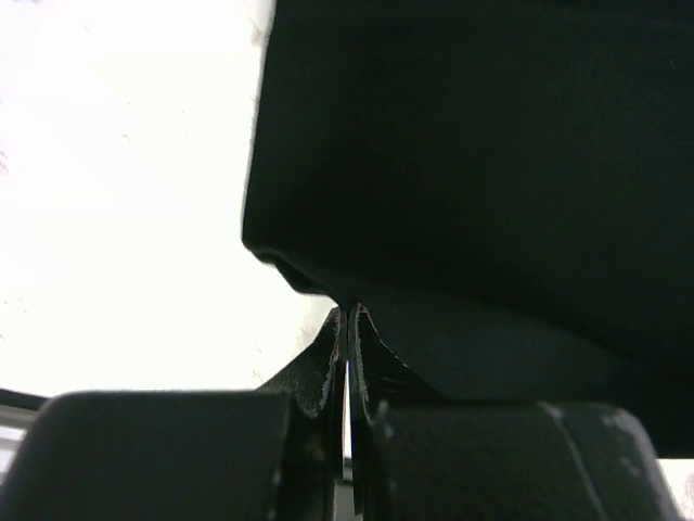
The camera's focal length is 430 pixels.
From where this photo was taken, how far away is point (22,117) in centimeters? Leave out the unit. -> 24.6
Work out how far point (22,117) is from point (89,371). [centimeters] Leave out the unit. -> 17.1
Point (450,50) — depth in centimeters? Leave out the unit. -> 25.8
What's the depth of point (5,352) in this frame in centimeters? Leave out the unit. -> 28.6
